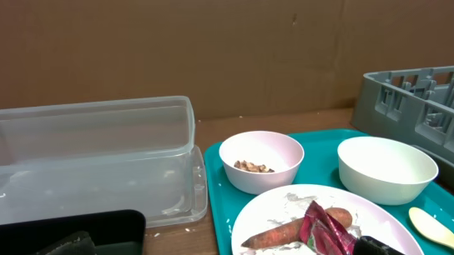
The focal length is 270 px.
Counting pixel columns from the left edge, does the teal tray located at (436, 201) come after the middle column?
yes
Cropping away the half of the image with the part of the teal tray located at (436, 201), which half would be kept, left or right?
left
Going to the carrot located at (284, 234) and then back again, does the gripper move rightward first, in the camera's view?
yes
